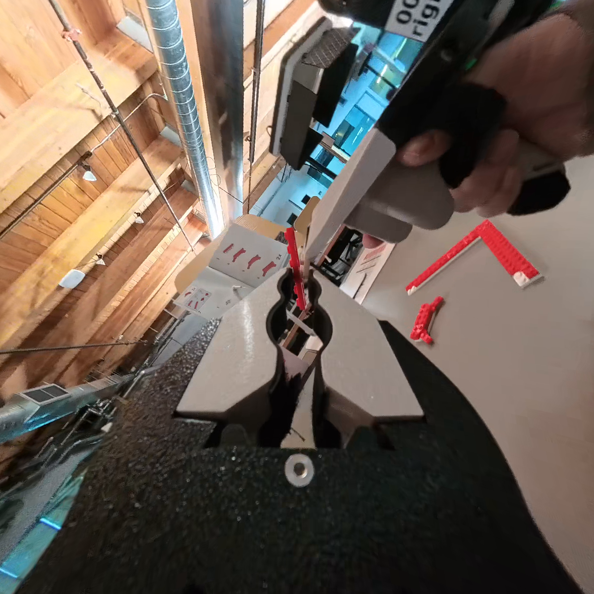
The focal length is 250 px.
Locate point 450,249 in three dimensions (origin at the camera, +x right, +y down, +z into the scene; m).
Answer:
(0.213, -0.066, 0.345)

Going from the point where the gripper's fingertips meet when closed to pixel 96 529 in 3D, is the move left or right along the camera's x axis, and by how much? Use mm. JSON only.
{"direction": "left", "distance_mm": 36}

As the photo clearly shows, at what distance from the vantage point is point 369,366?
0.077m

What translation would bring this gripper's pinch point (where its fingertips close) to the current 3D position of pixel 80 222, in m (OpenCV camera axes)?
(-2.675, -0.908, 2.928)

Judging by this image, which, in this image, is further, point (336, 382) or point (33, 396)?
point (33, 396)

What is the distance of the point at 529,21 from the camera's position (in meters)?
0.120

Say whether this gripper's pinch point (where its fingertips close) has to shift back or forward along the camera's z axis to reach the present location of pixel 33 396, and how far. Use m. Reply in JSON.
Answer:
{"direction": "forward", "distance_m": 3.113}

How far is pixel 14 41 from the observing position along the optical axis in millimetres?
1769

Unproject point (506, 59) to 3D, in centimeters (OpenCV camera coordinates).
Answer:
(9.5, -10.7, 11.3)

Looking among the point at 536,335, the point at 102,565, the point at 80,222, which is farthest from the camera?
the point at 80,222

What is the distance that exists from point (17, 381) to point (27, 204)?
2895 millimetres

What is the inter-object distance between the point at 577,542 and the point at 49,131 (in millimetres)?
3205

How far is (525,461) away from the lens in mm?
141

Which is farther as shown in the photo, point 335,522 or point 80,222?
point 80,222

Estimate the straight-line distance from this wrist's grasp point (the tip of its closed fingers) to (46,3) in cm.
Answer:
322.9

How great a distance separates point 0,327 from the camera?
9.099ft

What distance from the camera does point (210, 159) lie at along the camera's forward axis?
376.6 centimetres

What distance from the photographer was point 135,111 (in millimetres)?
2931

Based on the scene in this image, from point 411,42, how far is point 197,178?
16.567ft

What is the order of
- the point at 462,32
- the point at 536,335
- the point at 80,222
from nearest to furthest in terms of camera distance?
the point at 462,32
the point at 536,335
the point at 80,222

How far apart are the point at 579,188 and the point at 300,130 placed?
1.970 ft

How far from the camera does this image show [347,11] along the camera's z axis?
0.154 meters

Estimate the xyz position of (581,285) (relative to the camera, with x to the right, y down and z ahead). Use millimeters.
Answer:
(194, -8, 170)

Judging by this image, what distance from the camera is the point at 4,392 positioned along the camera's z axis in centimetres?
364.7

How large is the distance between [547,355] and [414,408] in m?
0.165

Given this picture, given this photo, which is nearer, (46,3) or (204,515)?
(204,515)

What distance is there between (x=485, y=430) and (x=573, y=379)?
5.57 inches
